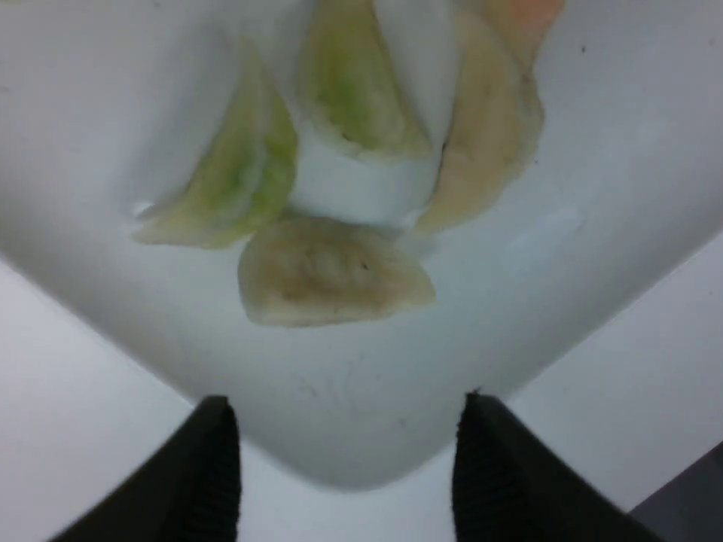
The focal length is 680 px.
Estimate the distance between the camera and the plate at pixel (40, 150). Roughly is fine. That's 7 in.
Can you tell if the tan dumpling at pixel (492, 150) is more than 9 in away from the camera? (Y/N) N
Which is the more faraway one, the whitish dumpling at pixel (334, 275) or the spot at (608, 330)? That would be the spot at (608, 330).
